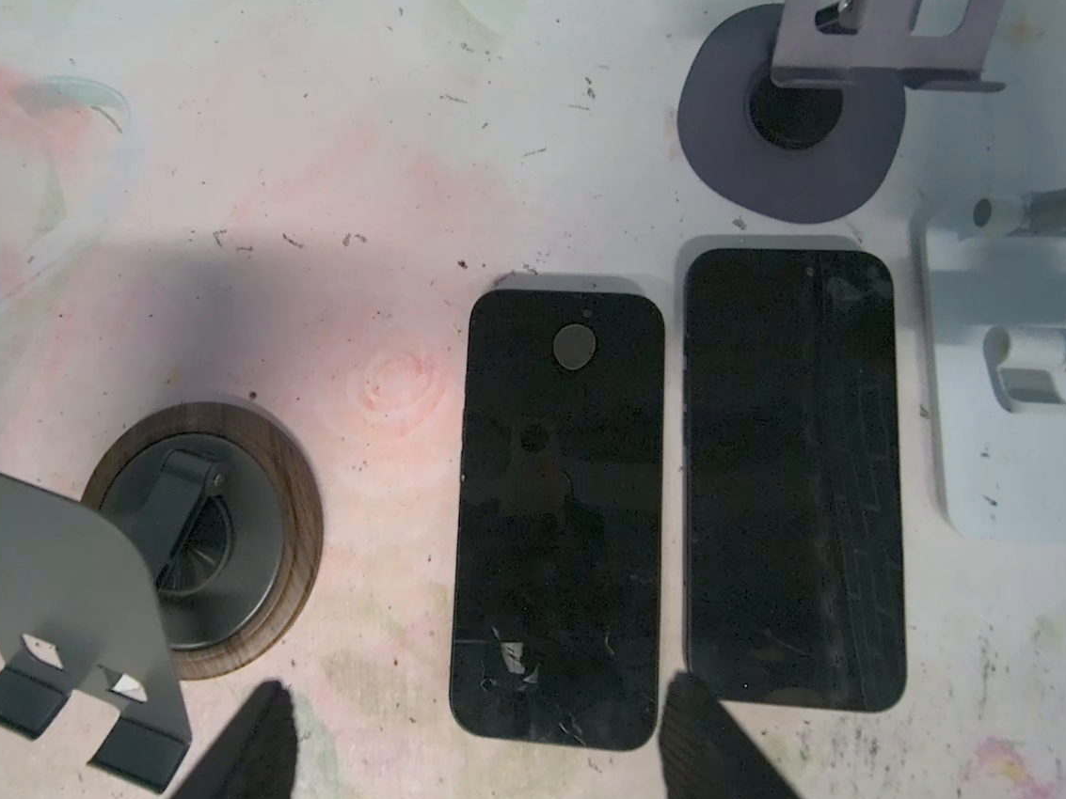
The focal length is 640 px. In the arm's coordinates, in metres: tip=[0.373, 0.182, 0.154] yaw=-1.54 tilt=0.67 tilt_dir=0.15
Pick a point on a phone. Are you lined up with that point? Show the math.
Phone: at (557, 562)
Where the gripper would land if lowered vertically: (498, 572)
Gap right in the image ≈ 0.021 m
Gap up in the image ≈ 0.003 m
Image right, in the arm's axes = (cos(yaw), sin(yaw)) = (cos(-1.54), sin(-1.54)) = (0.031, -1.000)
Image up, in the arm's axes = (-sin(yaw), cos(yaw)) = (1.000, 0.031)
Move = gap right · image right + gap up · image up = 0.021 · (0.031, -1.000) + 0.003 · (1.000, 0.031) = (0.004, -0.021) m
Goal = tip + move = (0.373, 0.182) + (0.004, -0.021) = (0.377, 0.161) m
Length of the move = √(0.004² + (-0.021)²) = 0.021 m
Lined up (within 0.02 m)? 0.021 ≥ 0.02, so no
